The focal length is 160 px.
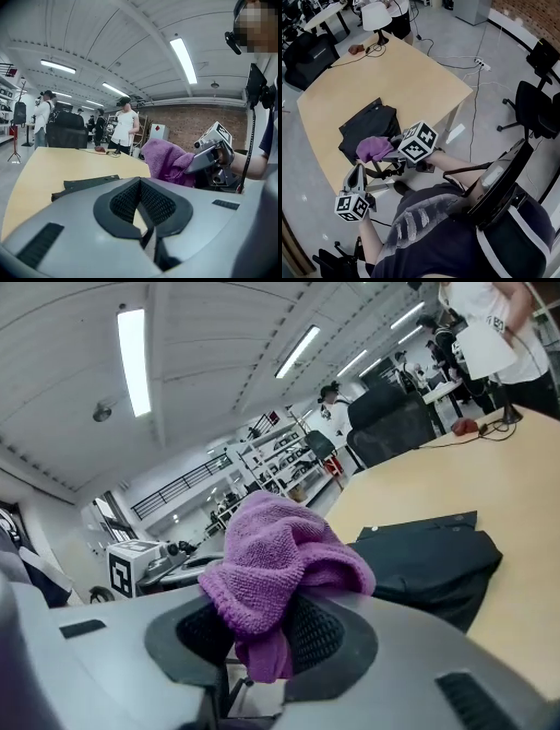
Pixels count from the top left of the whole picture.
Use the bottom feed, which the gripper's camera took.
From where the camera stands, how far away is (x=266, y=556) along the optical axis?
0.283 ft

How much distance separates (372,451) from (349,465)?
3.59 metres

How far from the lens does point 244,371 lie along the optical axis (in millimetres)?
2373

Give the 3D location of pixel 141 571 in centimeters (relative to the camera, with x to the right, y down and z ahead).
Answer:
(-17.2, 8.4, 15.9)

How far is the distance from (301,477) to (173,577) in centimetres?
378.0

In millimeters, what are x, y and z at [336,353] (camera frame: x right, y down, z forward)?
(1624, -4079, 3338)

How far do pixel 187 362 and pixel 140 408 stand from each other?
2.966 ft

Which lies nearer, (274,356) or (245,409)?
(274,356)

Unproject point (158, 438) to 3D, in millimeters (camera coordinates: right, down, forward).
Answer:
(-2140, -1187, 2336)

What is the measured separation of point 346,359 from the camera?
3857 mm

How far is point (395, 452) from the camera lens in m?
0.84

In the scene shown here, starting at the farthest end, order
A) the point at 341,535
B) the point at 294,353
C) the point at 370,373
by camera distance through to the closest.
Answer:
the point at 370,373 → the point at 294,353 → the point at 341,535

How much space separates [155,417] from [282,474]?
2.65 metres

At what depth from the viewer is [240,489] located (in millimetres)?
4568

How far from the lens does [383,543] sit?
14.33 inches

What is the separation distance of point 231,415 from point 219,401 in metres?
0.52

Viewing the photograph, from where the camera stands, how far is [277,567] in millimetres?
85

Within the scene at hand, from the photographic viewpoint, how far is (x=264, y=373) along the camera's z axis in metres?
2.51

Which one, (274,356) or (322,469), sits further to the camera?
(322,469)

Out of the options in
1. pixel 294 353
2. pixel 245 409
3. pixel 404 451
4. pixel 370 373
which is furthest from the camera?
pixel 370 373

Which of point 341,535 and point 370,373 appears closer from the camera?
point 341,535

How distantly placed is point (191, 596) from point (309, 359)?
4.44 meters

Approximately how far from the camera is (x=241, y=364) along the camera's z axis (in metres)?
2.17
